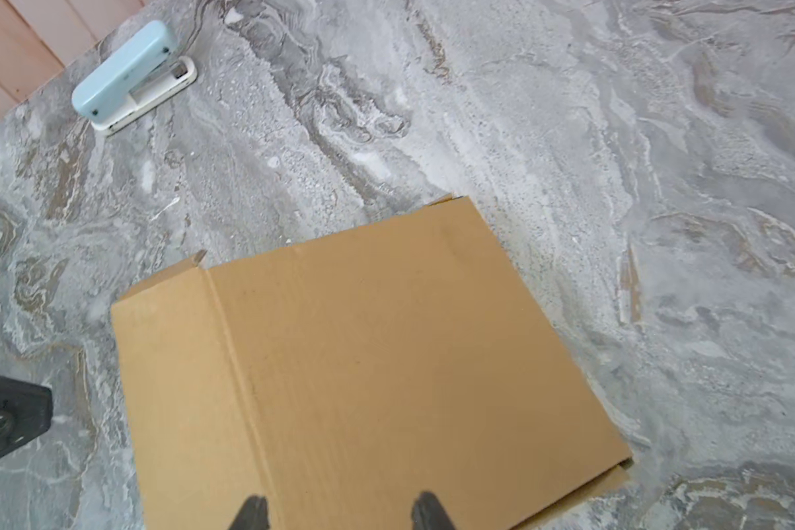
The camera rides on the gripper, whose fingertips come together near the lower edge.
How far ahead along the tool axis is the cardboard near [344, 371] from the TCP? I need it in m.
Answer:
Roughly 0.093 metres.
Sideways adjustment for the cardboard? I need it in m.
Answer:
It's 0.001 metres to the left.
